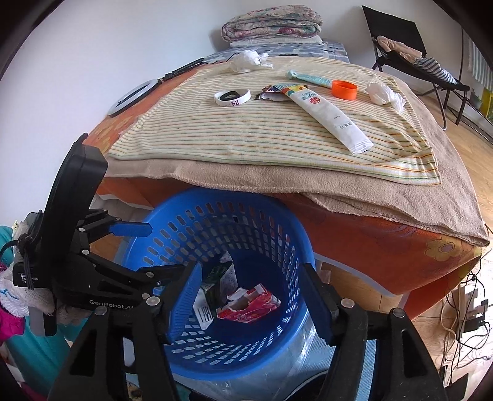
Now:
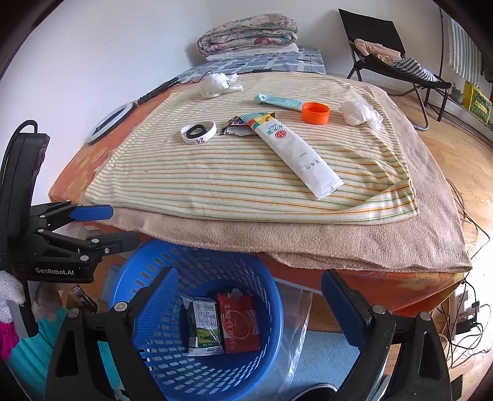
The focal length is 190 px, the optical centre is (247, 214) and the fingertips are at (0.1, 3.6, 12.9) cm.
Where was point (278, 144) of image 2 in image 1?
[313, 108]
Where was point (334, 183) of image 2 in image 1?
[366, 142]
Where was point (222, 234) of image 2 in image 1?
[261, 177]
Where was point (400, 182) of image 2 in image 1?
[423, 151]
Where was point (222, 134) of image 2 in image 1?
[257, 99]
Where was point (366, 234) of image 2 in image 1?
[397, 190]
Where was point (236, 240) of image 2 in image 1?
[275, 182]
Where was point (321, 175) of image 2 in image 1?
[354, 135]
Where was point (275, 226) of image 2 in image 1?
[313, 171]
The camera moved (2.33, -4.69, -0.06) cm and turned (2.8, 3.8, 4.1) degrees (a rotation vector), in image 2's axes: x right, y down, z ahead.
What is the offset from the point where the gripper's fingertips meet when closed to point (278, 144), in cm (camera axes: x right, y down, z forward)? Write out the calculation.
Same point in image 1: (313, 108)
Lens distortion: too large to triangulate
Depth ≈ 21.9 cm
Right of the camera ≈ 3.7 cm
Down from the camera ≈ -8.5 cm
Offset = (right, down, depth) - fingertips = (3.7, -8.5, 21.9) - (0.1, 3.6, 12.9) = (3.6, -12.1, 9.0) cm
Would closing now pinch that exact spot? no
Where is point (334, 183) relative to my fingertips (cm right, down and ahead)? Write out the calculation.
Same point in image 1: (366, 142)
Lens distortion: too large to triangulate
Depth ≈ 18.2 cm
Right of the camera ≈ 9.0 cm
Down from the camera ≈ -3.3 cm
Offset = (right, down, depth) - fingertips = (9.0, -3.3, 18.2) - (0.1, 3.6, 12.9) = (8.9, -6.9, 5.3) cm
Would closing now pinch that exact spot? no
